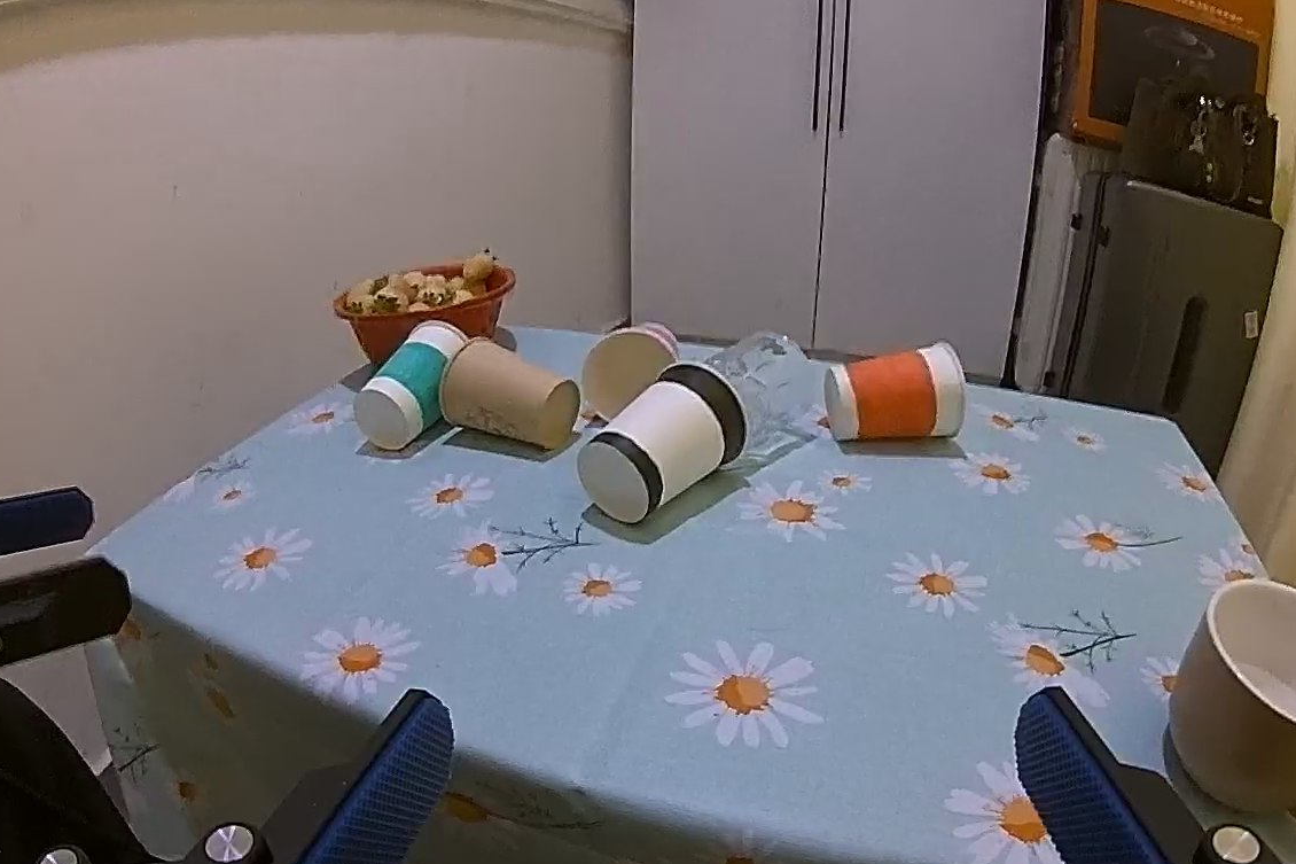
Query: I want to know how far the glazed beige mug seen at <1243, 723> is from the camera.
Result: 0.206 m
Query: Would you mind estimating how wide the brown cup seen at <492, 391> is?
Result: 0.055 m
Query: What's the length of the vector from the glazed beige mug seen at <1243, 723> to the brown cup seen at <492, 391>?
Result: 0.478 m
